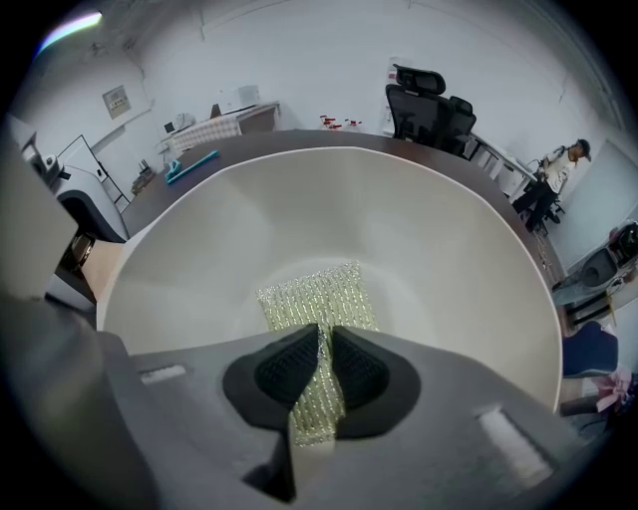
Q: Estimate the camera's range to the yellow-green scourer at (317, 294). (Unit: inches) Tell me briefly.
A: I'd estimate 5.0 inches.
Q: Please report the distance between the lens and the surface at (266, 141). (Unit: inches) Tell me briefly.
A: It's roughly 15.9 inches from the lens.
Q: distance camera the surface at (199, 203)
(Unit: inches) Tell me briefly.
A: Roughly 4.2 inches.
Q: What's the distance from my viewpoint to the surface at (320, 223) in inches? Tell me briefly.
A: Roughly 6.4 inches.
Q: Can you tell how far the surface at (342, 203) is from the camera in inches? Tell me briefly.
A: 5.9 inches.
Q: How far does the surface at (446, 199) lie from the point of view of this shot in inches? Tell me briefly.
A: The depth is 4.2 inches.
